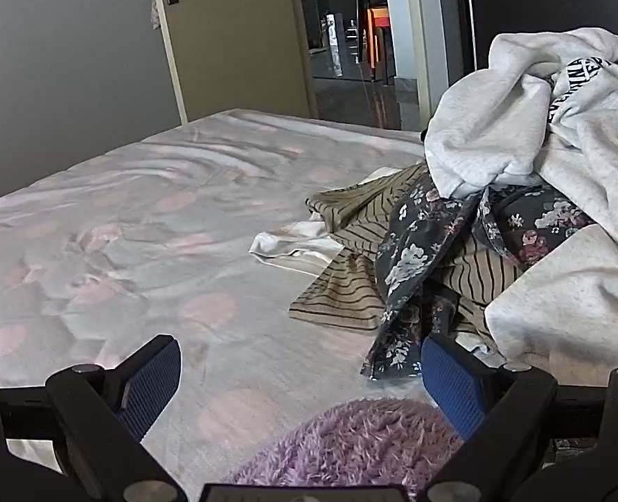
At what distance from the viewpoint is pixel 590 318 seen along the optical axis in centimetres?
31.8

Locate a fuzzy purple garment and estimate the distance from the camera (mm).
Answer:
(357, 440), 216 mm

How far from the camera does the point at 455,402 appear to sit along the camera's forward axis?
11.8 cm

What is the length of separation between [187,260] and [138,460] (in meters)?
0.649

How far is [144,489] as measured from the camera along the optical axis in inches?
2.55

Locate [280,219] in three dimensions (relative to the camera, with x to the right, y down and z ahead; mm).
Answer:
(-43, -48, 776)

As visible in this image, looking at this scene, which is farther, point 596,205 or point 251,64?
point 251,64

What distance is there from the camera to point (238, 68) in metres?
2.136

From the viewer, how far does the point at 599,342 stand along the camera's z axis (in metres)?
0.310

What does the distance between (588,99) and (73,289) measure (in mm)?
680

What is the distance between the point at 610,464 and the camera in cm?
6.4

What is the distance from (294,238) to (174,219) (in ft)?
0.854

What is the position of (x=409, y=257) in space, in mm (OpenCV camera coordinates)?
(92, 6, 465)

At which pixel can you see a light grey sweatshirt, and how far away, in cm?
(578,160), 42.4 cm

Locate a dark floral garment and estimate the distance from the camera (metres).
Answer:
[411,257], 0.465 metres

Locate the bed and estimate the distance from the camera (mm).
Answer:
(37, 257), 774 mm

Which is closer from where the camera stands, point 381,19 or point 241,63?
point 241,63

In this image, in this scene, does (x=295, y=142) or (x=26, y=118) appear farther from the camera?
(x=26, y=118)

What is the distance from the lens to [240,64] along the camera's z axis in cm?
213.8

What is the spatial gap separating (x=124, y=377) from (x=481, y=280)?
1.204ft

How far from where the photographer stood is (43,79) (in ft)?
5.652
